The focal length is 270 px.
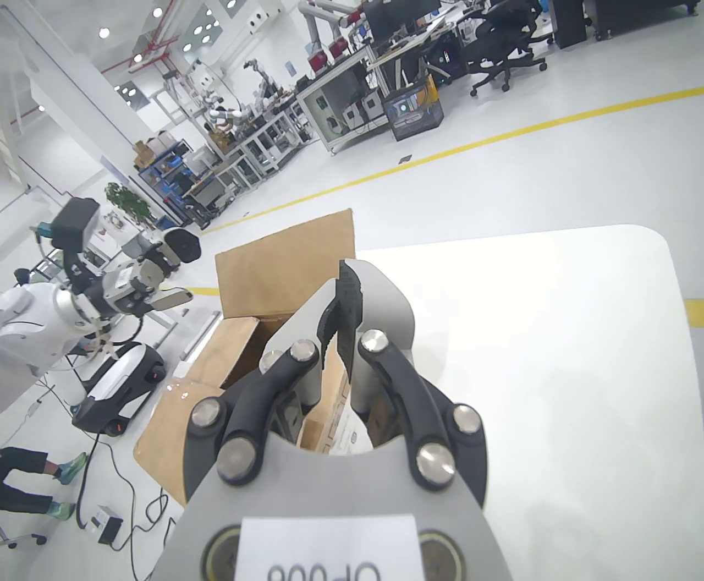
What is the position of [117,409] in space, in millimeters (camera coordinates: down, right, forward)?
(902, -1542, 1735)

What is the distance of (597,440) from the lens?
0.738ft

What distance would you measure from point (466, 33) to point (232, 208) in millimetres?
4349

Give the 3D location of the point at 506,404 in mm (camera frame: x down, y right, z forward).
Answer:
(143, 190, 288)

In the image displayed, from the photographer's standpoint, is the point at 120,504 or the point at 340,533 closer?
the point at 340,533

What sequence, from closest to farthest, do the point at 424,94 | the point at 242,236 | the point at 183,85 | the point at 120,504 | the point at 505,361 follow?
the point at 505,361, the point at 120,504, the point at 424,94, the point at 242,236, the point at 183,85

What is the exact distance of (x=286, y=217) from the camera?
9.981 feet

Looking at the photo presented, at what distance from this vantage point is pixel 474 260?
453 millimetres

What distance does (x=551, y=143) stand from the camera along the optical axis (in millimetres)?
1490

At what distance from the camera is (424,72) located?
2.72 meters

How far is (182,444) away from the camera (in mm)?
311

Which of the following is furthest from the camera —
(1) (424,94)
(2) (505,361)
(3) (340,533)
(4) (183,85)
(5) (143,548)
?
(4) (183,85)

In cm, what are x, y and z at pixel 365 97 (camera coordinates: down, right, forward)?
(-214.3, 28.4, 302.9)

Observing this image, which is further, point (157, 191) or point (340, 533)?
point (157, 191)

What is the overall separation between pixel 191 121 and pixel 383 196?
466.3cm

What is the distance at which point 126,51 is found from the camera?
16.737ft

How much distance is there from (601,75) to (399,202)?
174.7cm

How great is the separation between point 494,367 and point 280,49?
6714mm

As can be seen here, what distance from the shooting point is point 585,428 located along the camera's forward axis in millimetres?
236

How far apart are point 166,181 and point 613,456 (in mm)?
6663

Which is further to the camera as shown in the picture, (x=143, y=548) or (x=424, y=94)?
(x=424, y=94)

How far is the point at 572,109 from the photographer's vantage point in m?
1.59

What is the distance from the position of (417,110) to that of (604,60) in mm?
1520
